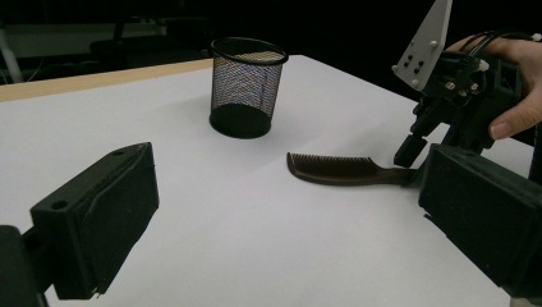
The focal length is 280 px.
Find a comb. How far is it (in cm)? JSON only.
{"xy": [324, 169], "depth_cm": 31.6}
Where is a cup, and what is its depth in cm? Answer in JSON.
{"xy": [249, 60], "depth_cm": 28.8}
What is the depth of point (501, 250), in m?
0.07
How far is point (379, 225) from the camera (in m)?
0.27
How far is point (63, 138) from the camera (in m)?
0.29
